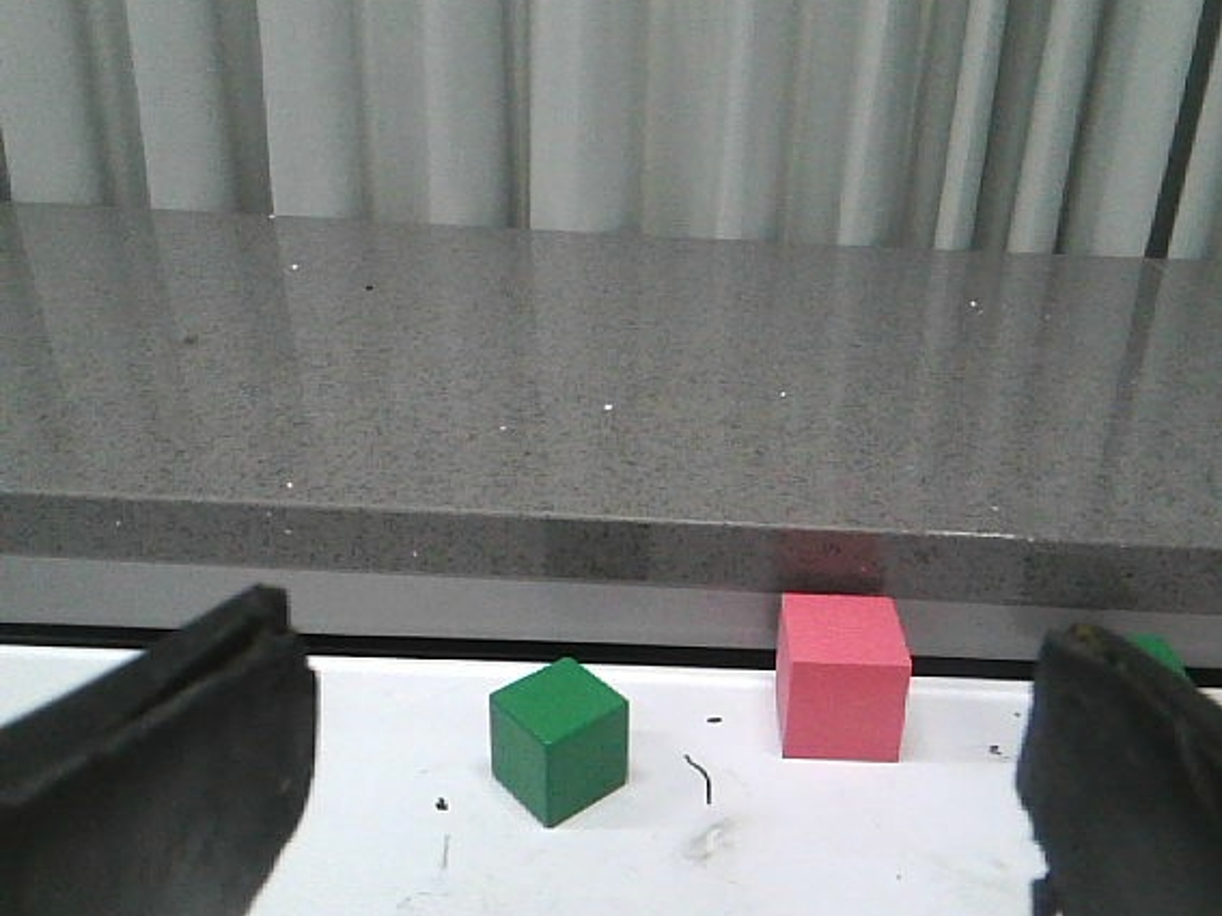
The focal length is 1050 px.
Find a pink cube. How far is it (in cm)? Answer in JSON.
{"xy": [841, 673], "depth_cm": 51.1}
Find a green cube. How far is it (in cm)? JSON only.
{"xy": [559, 740], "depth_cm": 47.0}
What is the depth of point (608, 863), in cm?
47.0
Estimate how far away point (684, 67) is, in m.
1.057
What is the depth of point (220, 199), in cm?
112.0
